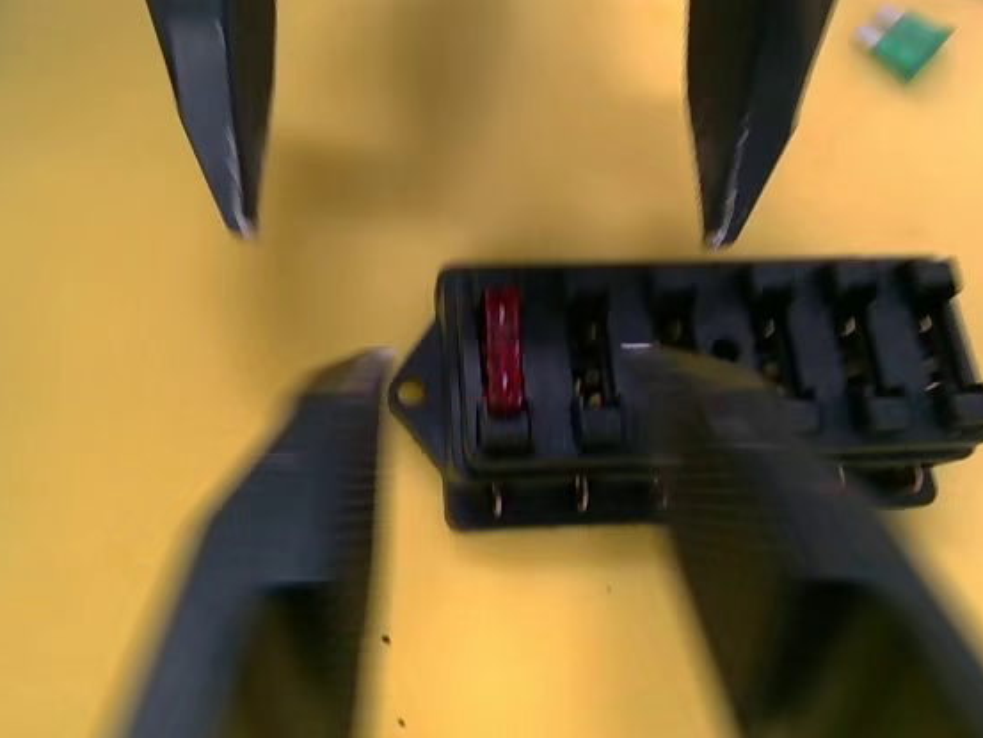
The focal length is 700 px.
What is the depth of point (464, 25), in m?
0.171
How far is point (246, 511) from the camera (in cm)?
6.5
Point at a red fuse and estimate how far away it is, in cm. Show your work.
Pixel: (498, 301)
Endpoints: (500, 288), (505, 412)
Apparent size = √((505 − 500)² + (412 − 288)²) = 124 px
Physical size ≈ 2.2 cm
Depth = focal length × physical size ÷ apparent size = 700 × 2.2 ÷ 124 = 12.4 cm
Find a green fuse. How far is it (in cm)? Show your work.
Pixel: (898, 36)
Endpoints: (878, 12), (931, 58)
Apparent size = √((931 − 878)² + (58 − 12)²) = 70 px
Physical size ≈ 1.8 cm
Depth = focal length × physical size ÷ apparent size = 700 × 1.8 ÷ 70 = 18.0 cm
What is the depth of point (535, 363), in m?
0.119
